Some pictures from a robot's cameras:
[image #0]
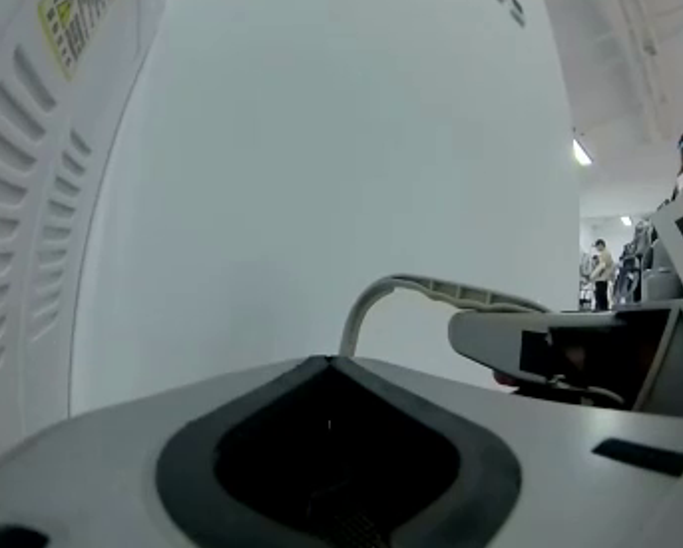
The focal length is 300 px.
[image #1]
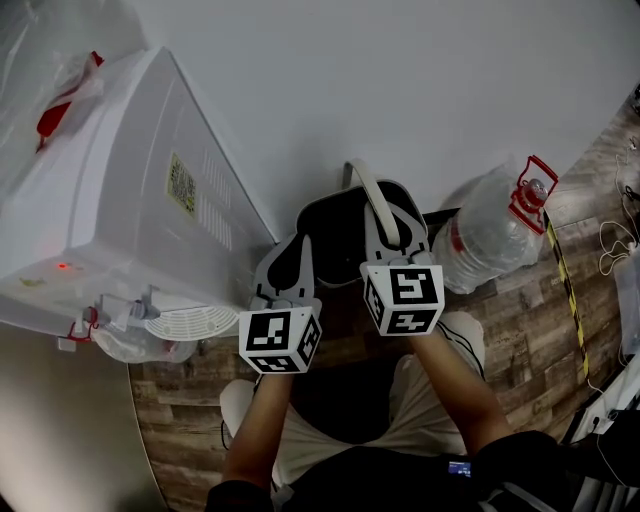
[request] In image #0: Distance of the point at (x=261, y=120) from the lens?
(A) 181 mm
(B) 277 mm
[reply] (B)
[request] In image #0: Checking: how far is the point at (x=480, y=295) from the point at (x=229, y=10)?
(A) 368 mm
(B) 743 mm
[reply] (A)
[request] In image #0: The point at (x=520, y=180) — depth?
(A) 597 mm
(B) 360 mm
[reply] (A)
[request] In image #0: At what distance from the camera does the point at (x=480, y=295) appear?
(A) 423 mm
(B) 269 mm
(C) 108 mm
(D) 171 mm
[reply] (D)
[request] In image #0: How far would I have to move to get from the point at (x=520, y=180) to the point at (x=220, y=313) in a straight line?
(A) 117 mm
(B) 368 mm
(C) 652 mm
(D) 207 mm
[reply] (C)
